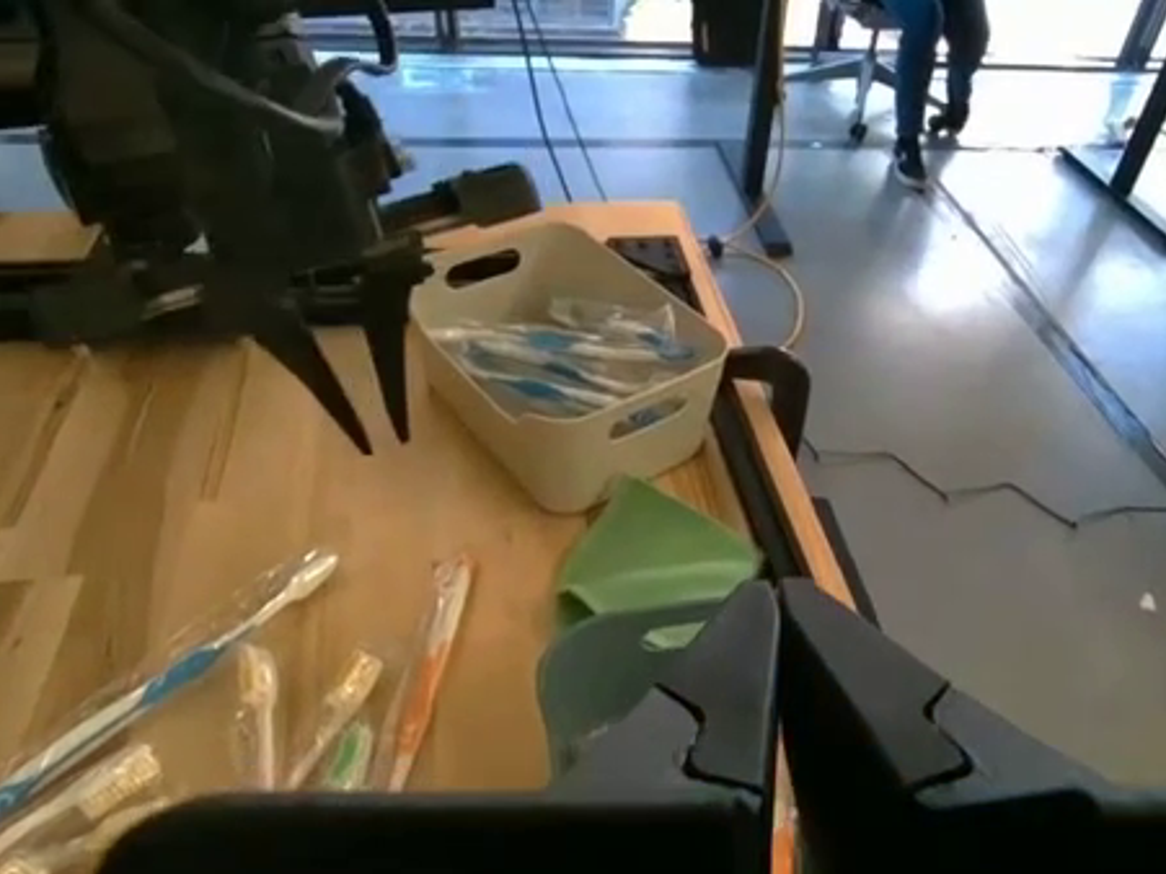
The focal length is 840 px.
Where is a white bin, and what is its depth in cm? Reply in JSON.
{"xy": [567, 453], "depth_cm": 46.5}
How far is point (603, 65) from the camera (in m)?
3.432
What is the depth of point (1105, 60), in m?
3.828
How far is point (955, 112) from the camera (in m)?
3.113
